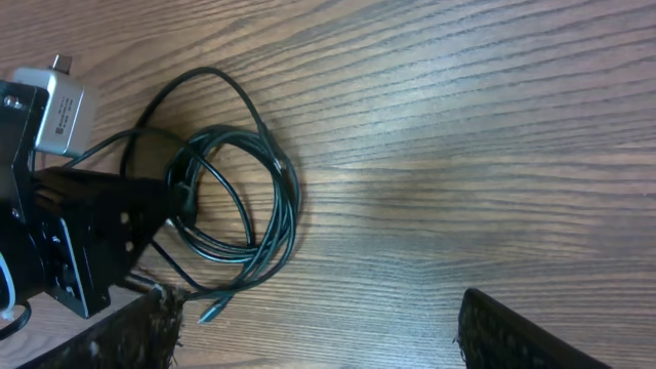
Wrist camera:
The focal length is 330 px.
the spot at pixel [349, 338] distance from viewpoint ... 26.6 centimeters
the spot at pixel [193, 125] distance from viewpoint ... 28.0 centimeters
the spot at pixel [516, 128] distance from viewpoint ... 21.5 centimeters
